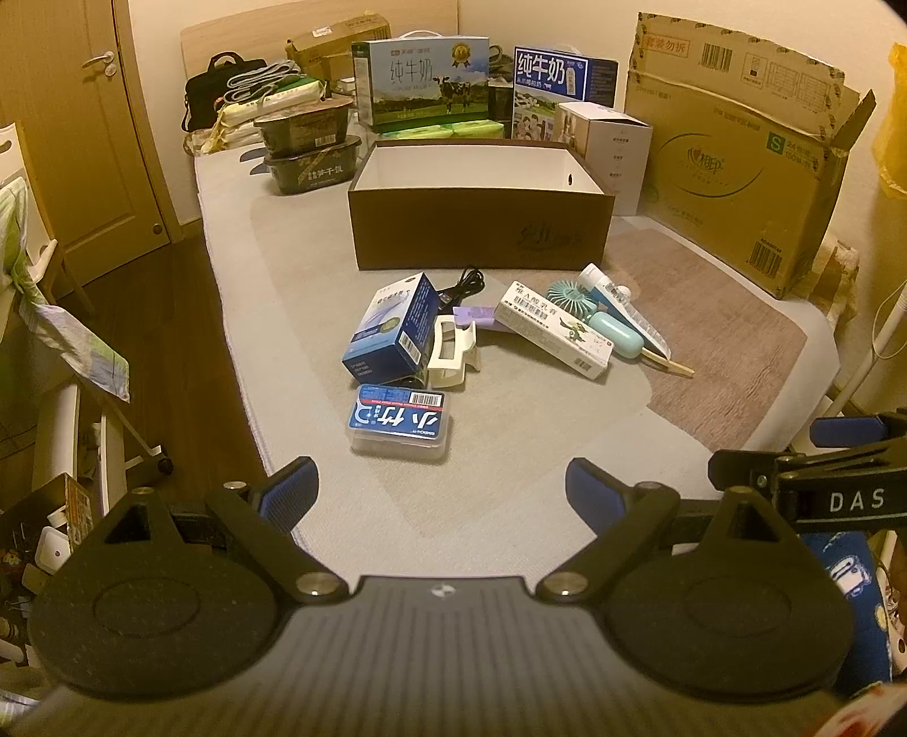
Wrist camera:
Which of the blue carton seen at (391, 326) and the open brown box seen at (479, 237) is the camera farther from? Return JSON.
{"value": "open brown box"}
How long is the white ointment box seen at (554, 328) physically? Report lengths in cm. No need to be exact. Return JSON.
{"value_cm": 13}
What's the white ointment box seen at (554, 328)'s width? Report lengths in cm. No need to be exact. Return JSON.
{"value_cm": 5}
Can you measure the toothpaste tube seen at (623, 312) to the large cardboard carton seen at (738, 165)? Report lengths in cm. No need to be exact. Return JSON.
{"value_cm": 37}
